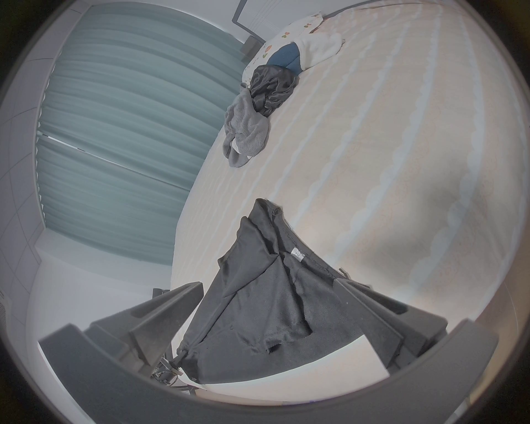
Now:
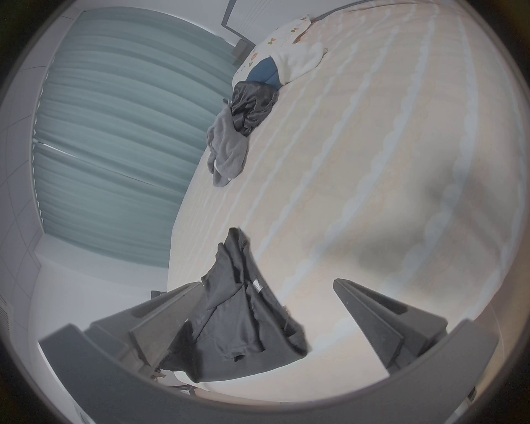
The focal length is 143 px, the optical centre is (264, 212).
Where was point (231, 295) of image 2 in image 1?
[260, 272]
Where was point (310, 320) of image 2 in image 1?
[377, 277]
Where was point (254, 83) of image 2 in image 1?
[275, 67]
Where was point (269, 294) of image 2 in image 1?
[316, 260]
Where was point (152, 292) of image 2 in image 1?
[154, 290]
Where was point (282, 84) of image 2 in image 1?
[302, 70]
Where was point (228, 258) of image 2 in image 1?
[255, 230]
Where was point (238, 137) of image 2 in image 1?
[259, 116]
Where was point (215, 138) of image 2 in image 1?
[236, 116]
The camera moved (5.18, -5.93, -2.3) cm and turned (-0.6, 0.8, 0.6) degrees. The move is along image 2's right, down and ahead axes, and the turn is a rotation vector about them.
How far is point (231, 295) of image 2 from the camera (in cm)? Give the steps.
Match in image 1: (260, 272)
Lens distortion: too large to triangulate
Estimated depth ~ 23.3 cm
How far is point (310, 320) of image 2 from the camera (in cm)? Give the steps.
Match in image 1: (377, 277)
Lens distortion: too large to triangulate
Estimated depth ~ 12.7 cm
